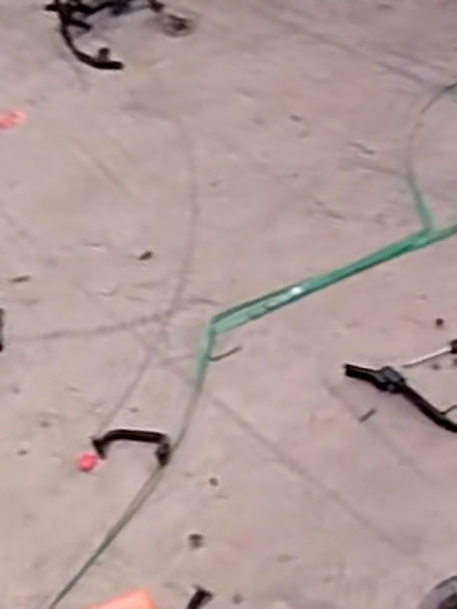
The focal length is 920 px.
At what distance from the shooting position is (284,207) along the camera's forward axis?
217.5 centimetres

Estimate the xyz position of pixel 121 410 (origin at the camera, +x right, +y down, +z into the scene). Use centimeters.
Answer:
(-20.9, 20.8, 182.5)

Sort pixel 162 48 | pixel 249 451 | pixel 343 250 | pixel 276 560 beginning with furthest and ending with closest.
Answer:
pixel 162 48, pixel 343 250, pixel 249 451, pixel 276 560

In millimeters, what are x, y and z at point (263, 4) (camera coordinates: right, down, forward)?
(110, -860, 2854)

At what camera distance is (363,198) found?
2.144 metres

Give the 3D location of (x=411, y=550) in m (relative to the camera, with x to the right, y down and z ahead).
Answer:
(0.311, 0.417, 1.514)

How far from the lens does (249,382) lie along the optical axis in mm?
1823

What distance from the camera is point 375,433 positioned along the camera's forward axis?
1690mm

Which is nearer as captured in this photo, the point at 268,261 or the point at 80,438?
the point at 80,438

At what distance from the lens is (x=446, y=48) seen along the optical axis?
251.6 cm

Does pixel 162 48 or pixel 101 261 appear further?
pixel 162 48

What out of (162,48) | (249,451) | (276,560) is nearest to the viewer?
(276,560)

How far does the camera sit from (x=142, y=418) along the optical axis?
1.801 metres

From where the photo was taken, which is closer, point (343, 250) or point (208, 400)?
point (208, 400)

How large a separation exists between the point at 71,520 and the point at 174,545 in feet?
0.679

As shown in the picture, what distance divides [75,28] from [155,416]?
4.694 ft

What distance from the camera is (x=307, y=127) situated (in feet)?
7.814

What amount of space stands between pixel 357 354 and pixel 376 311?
112mm

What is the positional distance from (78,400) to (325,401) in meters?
0.488

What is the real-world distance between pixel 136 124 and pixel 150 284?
0.547 metres

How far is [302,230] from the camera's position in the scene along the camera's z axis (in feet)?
6.895

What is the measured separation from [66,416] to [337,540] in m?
0.595

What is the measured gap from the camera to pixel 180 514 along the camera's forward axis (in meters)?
1.639
